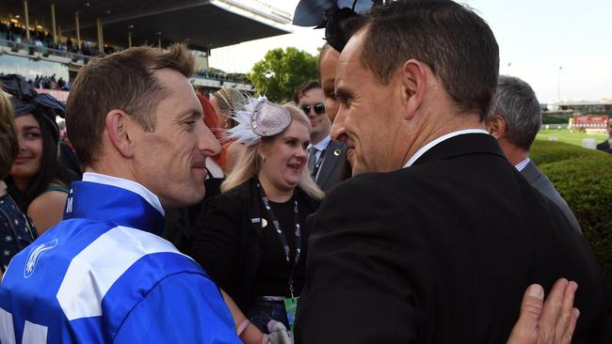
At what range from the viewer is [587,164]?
15.5ft

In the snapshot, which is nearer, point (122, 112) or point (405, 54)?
point (405, 54)

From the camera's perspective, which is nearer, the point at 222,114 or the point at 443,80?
the point at 443,80

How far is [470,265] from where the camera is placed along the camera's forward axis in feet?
3.43

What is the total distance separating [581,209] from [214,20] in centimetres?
5298

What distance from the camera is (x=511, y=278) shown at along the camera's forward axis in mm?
1098

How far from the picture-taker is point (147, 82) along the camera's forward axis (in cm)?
171

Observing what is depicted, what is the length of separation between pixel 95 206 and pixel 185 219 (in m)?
1.95

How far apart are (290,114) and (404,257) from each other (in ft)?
9.27

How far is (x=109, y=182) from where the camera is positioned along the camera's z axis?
5.17ft

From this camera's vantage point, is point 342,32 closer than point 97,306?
No

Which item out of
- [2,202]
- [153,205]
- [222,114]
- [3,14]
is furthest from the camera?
[3,14]

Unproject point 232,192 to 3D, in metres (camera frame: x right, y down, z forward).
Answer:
(-0.50, 0.14, 3.21)

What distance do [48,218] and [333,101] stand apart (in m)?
1.87

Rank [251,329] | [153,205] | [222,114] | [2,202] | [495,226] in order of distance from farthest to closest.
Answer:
[222,114] > [251,329] > [2,202] > [153,205] > [495,226]

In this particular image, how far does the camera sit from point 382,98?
1.30 meters

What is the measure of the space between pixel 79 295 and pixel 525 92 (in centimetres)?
294

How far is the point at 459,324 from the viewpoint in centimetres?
104

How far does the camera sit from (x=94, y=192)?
153cm

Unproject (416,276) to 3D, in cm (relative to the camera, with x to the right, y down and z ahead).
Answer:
(23, 22, 99)

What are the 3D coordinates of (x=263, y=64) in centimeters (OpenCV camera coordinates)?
(-553, -1392, 6169)

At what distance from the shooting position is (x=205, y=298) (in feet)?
4.18

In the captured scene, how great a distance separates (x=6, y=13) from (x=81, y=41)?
919cm
